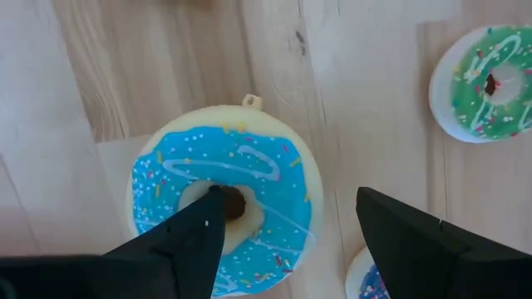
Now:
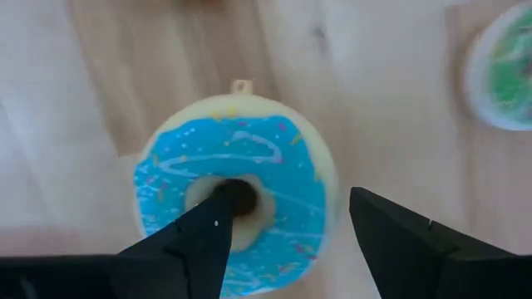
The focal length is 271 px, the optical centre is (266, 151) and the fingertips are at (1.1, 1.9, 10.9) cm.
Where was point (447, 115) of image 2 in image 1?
[414, 124]
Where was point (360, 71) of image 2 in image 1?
[336, 78]
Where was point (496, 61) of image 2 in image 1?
[456, 78]
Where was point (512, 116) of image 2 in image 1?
[468, 130]
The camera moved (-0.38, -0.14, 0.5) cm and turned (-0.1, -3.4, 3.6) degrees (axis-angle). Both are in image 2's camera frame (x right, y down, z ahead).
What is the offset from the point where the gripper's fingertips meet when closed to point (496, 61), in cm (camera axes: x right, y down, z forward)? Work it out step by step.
Match in image 1: (456, 78)
Lens distortion: small
With the camera's turn undone = (456, 78) rotated by (0.1, 3.4, -3.6) degrees = (476, 61)
Parallax in x = 476 - 496 = -20 px
Pixels from centre = 476 - 266 = 210 px
Depth = (focal length * move right - pixels from centre * move ahead) / parallax = (271 * (-0.38) - 210 * 0.5) / (-20) = (-102.98 - 105) / (-20) = -207.98 / (-20) = 10.4 cm
Right of the camera: about 9.0 cm
Down from the camera: about -3.5 cm
From the fingertips = (right, down, depth) - fingertips = (9.0, -3.5, 10.4) - (1.1, 1.9, 10.9) = (7.9, -5.4, -0.5) cm
Would the fingertips close on that exact spot? no
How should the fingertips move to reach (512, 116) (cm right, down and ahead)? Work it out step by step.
Match in image 1: (468, 130)
Lens distortion: small
With the camera's turn undone = (468, 130) rotated by (0.1, 3.4, -3.6) degrees = (492, 115)
Parallax in x = 492 - 512 = -20 px
Pixels from centre = 492 - 266 = 226 px
Depth = (focal length * move right - pixels from centre * move ahead) / parallax = (271 * (-0.38) - 226 * 0.5) / (-20) = (-102.98 - 113) / (-20) = -215.98 / (-20) = 10.8 cm
Right of the camera = (x - centre x) * depth / focal length = (512 - 266) * 10.8 / 271 = 9.8 cm
Down from the camera = (y - centre y) * depth / focal length = (116 - 151) * 10.8 / 271 = -1.4 cm
From the fingertips = (right, down, depth) - fingertips = (9.8, -1.4, 10.8) - (1.1, 1.9, 10.9) = (8.7, -3.3, -0.1) cm
Would the fingertips close on that exact spot? no
